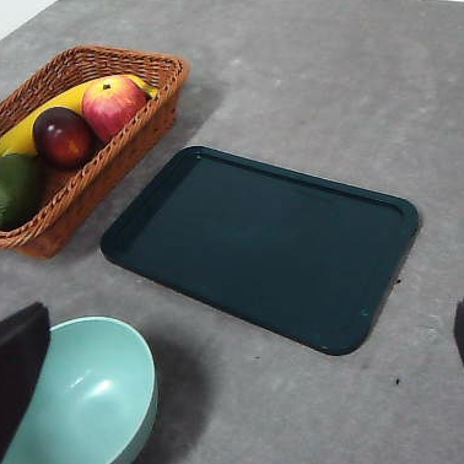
Estimate the straight-line distance from the gripper tips to the dark flat tray at x=260, y=243.
Answer:
I'd put it at 0.371 m.
